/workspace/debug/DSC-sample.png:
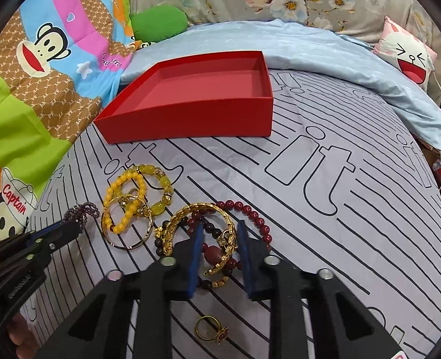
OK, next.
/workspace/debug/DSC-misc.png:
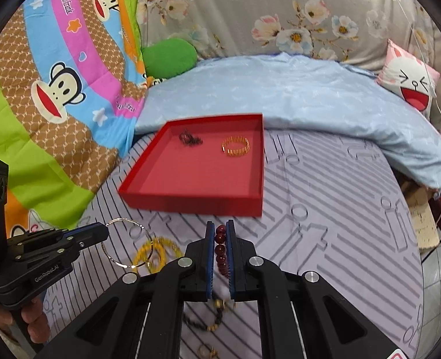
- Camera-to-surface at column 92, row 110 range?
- 411 mm
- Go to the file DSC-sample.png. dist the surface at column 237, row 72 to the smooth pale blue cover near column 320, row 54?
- 248 mm
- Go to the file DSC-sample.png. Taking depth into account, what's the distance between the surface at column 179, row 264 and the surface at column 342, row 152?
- 200 mm
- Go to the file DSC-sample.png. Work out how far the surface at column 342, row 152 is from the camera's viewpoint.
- 171 mm
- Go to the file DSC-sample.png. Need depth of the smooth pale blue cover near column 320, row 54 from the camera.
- 330 mm
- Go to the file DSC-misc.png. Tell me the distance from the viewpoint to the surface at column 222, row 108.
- 453 mm
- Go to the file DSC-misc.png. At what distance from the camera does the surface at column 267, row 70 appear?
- 692 mm
